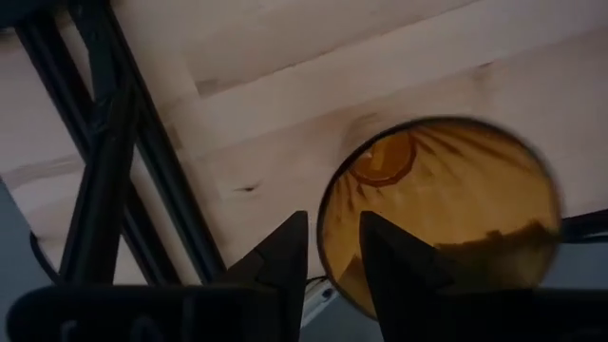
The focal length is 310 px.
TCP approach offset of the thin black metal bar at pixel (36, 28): 181 mm
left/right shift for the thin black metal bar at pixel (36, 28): 234 mm left
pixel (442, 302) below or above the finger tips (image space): below
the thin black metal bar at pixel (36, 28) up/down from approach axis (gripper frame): 82 mm up
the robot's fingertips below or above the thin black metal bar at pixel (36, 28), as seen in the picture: below
